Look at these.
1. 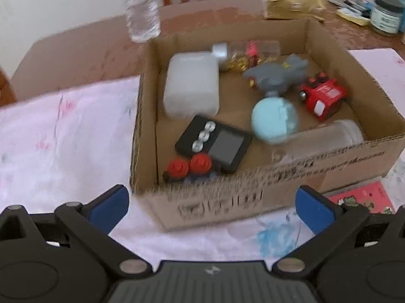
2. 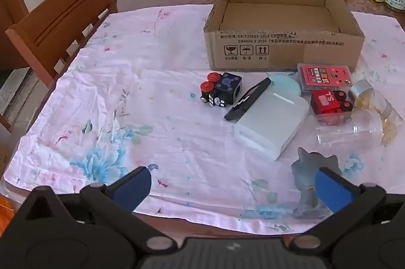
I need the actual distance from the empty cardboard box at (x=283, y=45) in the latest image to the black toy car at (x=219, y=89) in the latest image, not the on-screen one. 0.118 meters
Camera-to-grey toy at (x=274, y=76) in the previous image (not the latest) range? 0.297 meters
